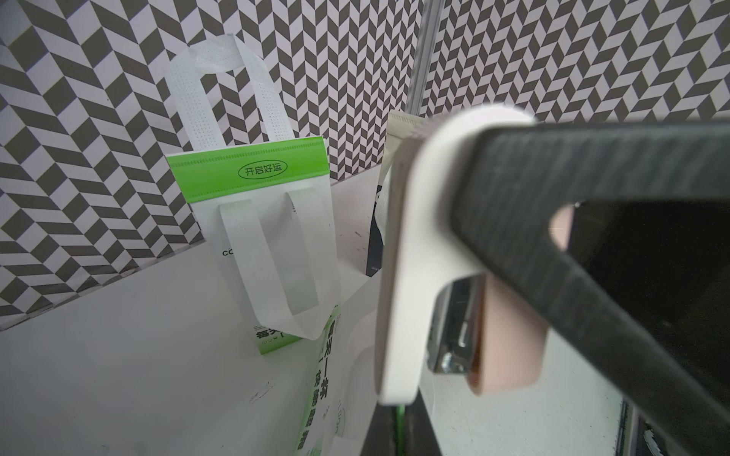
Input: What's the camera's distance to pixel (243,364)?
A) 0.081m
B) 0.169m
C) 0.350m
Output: C
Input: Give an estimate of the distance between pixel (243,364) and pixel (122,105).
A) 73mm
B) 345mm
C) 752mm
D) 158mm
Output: B
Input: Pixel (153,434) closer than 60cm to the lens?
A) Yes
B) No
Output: A
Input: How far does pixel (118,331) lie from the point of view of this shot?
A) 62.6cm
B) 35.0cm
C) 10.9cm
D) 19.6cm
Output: B
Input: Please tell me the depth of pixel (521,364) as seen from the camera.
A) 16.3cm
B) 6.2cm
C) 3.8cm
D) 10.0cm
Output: B
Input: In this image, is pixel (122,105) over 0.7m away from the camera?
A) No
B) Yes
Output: A
